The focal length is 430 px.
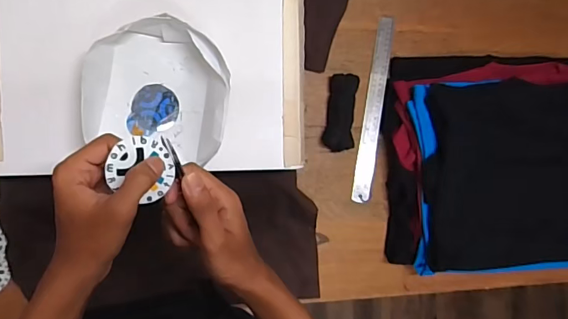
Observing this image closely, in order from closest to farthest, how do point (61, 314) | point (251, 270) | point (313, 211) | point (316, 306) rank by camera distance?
1. point (61, 314)
2. point (251, 270)
3. point (313, 211)
4. point (316, 306)

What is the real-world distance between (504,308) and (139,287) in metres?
1.572

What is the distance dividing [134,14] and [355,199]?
47.2 cm

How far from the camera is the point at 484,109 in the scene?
0.806 metres

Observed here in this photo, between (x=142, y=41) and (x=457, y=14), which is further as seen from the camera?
(x=457, y=14)

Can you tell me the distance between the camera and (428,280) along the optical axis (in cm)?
82.0

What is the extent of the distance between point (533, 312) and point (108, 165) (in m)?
1.926

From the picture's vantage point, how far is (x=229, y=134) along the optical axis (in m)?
0.555

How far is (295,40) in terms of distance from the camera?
23.10 inches

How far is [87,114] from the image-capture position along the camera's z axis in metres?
0.497

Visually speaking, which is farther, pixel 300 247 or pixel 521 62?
pixel 521 62

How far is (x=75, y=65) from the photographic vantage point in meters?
0.504

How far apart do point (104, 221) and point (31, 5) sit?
0.325 m

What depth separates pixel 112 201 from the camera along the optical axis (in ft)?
1.063

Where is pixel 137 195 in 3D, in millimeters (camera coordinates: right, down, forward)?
(-116, 29, 327)

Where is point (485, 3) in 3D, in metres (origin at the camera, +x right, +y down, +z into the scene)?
(0.361, -0.283, 0.862)

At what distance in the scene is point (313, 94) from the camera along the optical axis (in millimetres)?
772

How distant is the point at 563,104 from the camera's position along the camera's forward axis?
883mm

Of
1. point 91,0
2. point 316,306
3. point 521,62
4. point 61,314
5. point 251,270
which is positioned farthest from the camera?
point 316,306

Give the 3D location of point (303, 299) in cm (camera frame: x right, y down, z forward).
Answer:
(3.0, 24.4, 74.6)

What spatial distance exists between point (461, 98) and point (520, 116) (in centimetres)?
15.3

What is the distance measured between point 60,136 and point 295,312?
345 millimetres

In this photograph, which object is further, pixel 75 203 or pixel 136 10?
pixel 136 10
